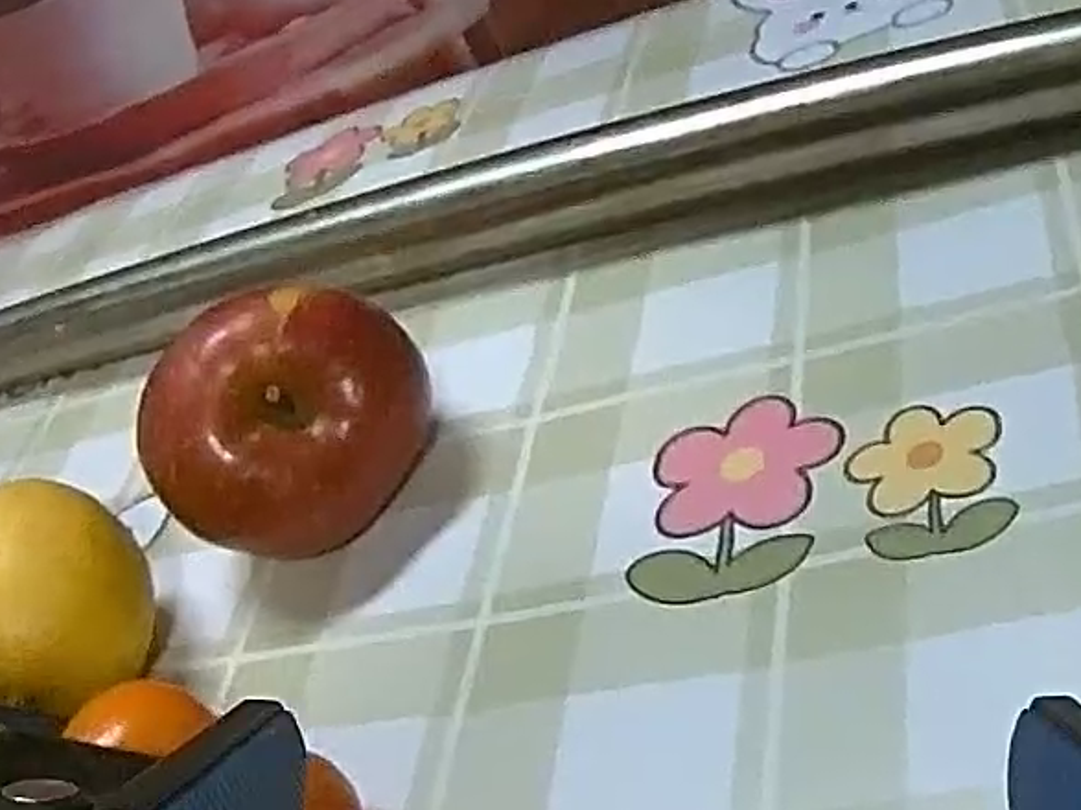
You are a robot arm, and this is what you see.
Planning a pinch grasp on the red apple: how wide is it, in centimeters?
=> 6.2
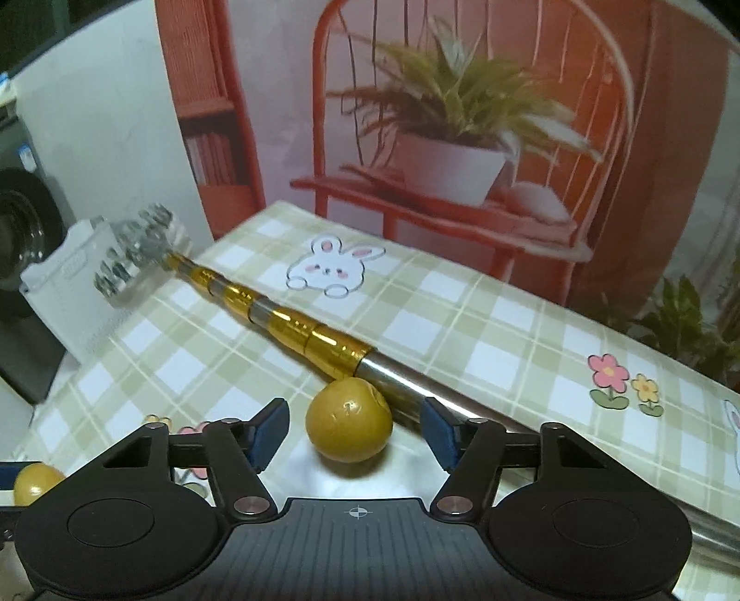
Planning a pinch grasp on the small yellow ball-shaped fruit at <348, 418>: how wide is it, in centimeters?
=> 4.4
